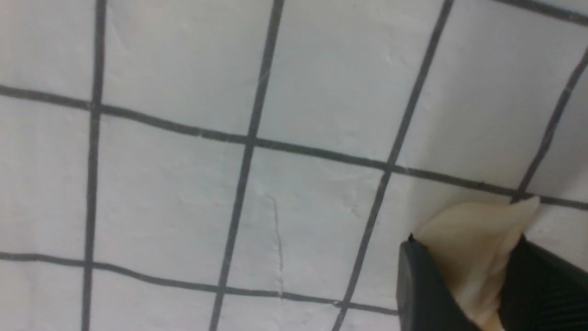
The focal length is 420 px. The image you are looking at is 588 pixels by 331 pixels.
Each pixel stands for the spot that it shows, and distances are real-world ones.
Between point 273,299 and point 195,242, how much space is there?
3.1 centimetres

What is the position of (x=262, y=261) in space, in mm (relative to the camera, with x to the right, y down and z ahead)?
(-12, 28, 131)

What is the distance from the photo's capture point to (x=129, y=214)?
0.400 feet

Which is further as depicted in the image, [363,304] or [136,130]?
[363,304]

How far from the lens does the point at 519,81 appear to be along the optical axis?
0.12 m

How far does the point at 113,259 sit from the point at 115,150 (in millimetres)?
34

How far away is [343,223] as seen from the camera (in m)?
0.13

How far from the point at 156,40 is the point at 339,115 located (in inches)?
2.05

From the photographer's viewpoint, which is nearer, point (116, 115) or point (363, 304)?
point (116, 115)

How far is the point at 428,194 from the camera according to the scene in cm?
12.8

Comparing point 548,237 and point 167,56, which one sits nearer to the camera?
point 167,56

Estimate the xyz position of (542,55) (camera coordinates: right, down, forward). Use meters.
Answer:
(0.067, -0.033, 0.117)

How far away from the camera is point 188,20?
107 millimetres

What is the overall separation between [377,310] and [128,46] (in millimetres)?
110

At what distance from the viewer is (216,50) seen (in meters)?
0.11

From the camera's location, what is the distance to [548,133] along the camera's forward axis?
12.5 cm

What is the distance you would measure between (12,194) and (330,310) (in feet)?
0.33

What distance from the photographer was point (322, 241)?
5.13 inches

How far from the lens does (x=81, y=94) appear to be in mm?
110

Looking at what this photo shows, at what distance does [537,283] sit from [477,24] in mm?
68

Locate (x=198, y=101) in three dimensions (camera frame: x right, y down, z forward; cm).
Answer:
(-2.8, -2.0, 11.3)
